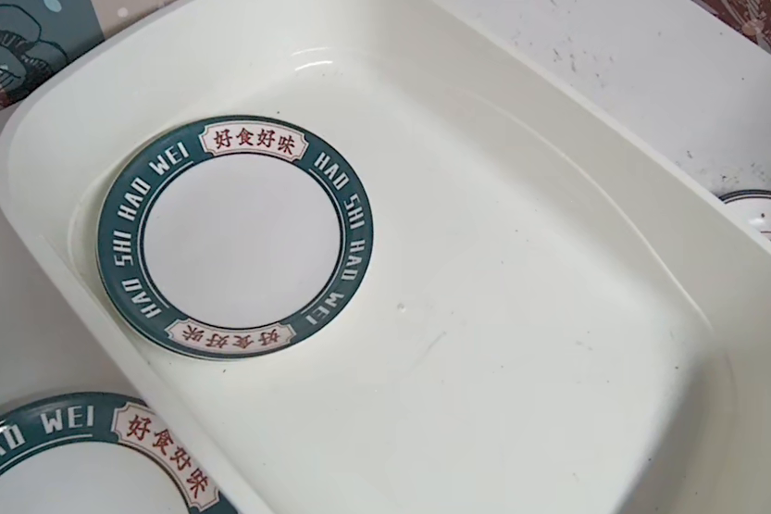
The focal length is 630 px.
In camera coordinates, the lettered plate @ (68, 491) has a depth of 34.4 cm.
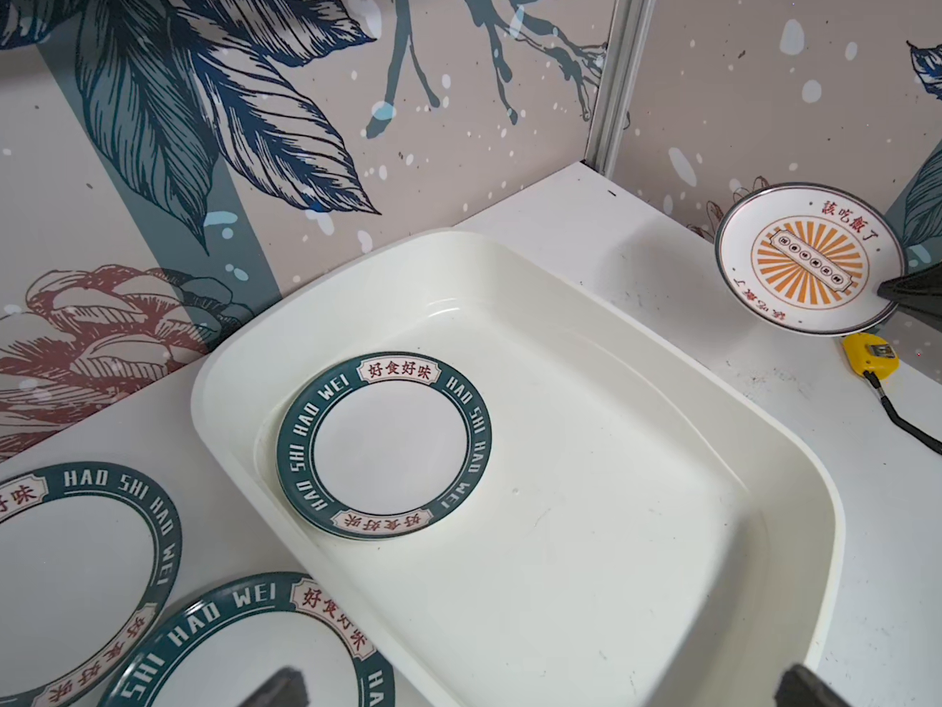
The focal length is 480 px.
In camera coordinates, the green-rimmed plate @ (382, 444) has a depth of 43.1 cm.
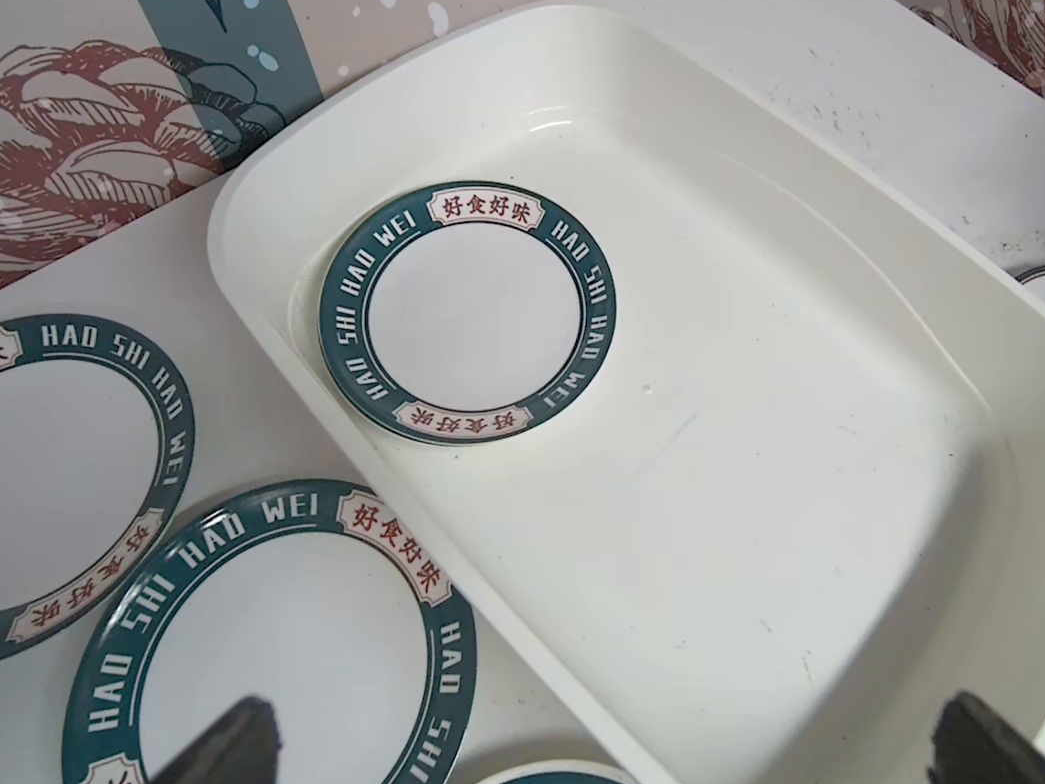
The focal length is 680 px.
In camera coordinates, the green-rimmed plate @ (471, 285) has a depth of 43.9 cm.
